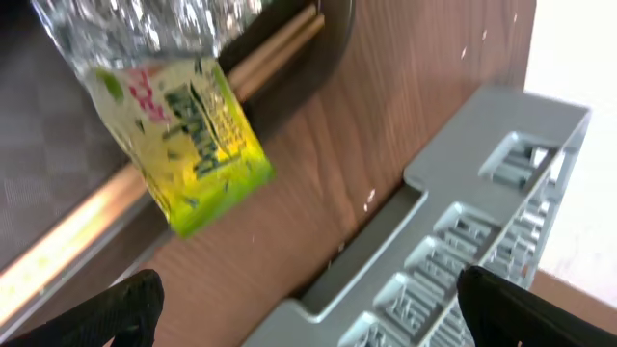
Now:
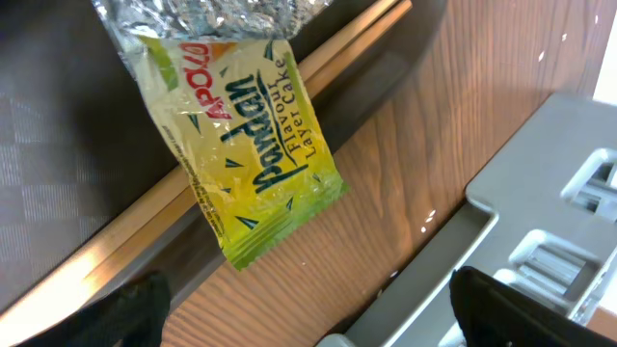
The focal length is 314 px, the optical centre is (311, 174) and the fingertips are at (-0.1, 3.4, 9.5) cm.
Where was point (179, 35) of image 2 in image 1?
[123, 60]
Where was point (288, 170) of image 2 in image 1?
[223, 159]
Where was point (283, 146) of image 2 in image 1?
[218, 140]
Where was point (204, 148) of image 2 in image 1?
[149, 146]
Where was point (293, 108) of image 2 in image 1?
[224, 109]
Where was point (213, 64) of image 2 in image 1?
[152, 80]
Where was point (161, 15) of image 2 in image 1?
[107, 44]
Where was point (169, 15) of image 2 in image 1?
[114, 43]
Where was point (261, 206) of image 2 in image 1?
[201, 189]
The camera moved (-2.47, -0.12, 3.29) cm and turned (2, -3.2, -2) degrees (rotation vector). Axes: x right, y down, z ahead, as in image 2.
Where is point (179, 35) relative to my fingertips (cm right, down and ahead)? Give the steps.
Same point in image 1: (123, 60)
Lens distortion: small
With the camera's turn undone = (123, 60) rotated by (-2, 3.2, 2) degrees = (152, 70)
Disparity in y = 70 − 35 = 35 px
Pixels from centre = 70 − 174 = -104 px
Depth = (focal length × move down − pixels from centre × move ahead) / disparity = (314 × (-0.12) − (-104) × 3.29) / 35 = (-37.68 − (-342.16)) / 35 = 304.48 / 35 = 8.7 cm
Right of the camera = (x − centre x) × depth / focal length = (179 − 311) × 8.7 / 314 = -3.7 cm
Down from the camera = (y − centre y) × depth / focal length = (35 − 174) × 8.7 / 314 = -3.9 cm
Offset = (right, down, depth) − fingertips = (-3.7, -3.9, 8.7) − (-0.1, 3.4, 9.5) = (-3.6, -7.3, -0.8) cm
If I closed now, would that point be between the fingertips? no
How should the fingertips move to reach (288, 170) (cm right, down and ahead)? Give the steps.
Same point in image 1: (223, 159)
Lens distortion: small
With the camera's turn undone = (223, 159) rotated by (-2, 3.2, 2) degrees = (242, 167)
Disparity in x = 242 − 288 = -46 px
Pixels from centre = 242 − 311 = -69 px
Depth = (focal length × move right − pixels from centre × move ahead) / disparity = (314 × (-2.47) − (-69) × 3.29) / (-46) = (-775.58 − (-227.01)) / (-46) = -548.57 / (-46) = 11.9 cm
Right of the camera = (x − centre x) × depth / focal length = (288 − 311) × 11.9 / 314 = -0.9 cm
Down from the camera = (y − centre y) × depth / focal length = (170 − 174) × 11.9 / 314 = -0.2 cm
Offset = (right, down, depth) − fingertips = (-0.9, -0.2, 11.9) − (-0.1, 3.4, 9.5) = (-0.8, -3.6, 2.4) cm
If I closed now, would that point be between the fingertips? no
